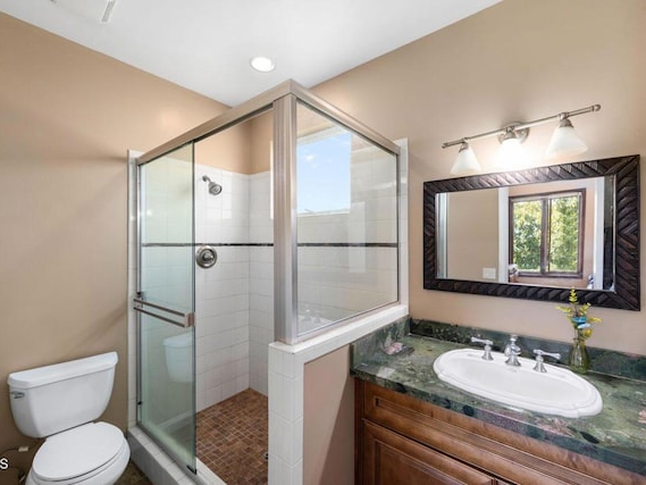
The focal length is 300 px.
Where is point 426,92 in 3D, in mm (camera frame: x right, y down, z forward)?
(624, -906, 1819)

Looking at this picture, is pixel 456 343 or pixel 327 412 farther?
pixel 456 343

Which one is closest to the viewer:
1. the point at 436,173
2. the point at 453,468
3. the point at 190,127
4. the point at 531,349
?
the point at 453,468

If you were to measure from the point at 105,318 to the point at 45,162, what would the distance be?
3.22 feet

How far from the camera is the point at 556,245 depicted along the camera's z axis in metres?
1.41

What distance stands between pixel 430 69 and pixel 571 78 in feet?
2.31

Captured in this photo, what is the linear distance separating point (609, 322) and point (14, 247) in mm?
2936

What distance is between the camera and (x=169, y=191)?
1917 mm

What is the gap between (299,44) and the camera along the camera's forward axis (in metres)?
1.86

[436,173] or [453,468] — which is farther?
[436,173]

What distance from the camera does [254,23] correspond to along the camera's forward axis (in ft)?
5.52

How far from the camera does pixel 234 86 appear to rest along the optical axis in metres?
2.34

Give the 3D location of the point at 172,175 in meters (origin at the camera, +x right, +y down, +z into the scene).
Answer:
(-0.96, -0.42, 1.90)

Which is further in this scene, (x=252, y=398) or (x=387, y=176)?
(x=252, y=398)

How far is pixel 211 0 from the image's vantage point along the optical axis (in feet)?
5.03

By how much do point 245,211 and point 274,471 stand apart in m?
2.08

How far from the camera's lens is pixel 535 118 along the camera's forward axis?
1.48 metres

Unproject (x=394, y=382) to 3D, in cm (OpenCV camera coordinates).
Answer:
(30, 58, 125)

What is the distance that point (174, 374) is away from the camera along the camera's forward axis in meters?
1.92

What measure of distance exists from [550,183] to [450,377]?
3.35 ft

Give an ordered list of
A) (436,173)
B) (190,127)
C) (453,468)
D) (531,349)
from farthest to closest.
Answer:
(190,127) → (436,173) → (531,349) → (453,468)

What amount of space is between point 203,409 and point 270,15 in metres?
2.79

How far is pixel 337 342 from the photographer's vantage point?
130cm
